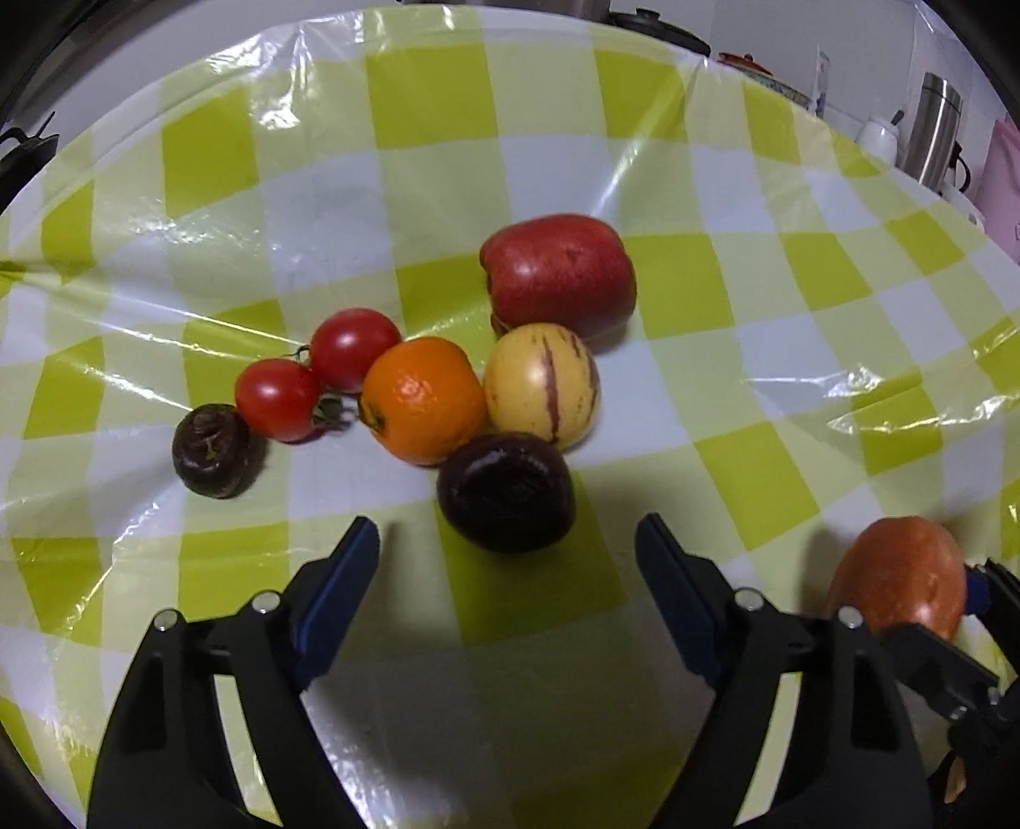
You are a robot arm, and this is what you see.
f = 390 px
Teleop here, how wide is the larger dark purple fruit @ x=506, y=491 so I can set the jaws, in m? About 0.042m
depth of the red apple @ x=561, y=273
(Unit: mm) About 132mm
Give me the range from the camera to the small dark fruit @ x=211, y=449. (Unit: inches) About 4.8in
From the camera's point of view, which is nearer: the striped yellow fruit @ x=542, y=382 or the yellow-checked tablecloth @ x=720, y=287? The striped yellow fruit
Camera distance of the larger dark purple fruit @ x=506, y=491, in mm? About 116mm
